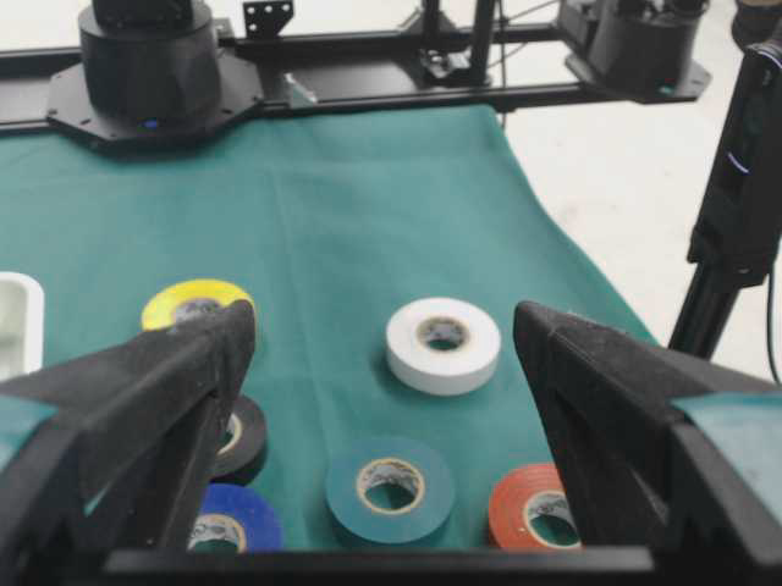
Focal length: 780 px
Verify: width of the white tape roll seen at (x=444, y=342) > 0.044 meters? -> yes
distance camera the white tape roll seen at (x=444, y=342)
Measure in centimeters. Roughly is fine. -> 54 centimeters
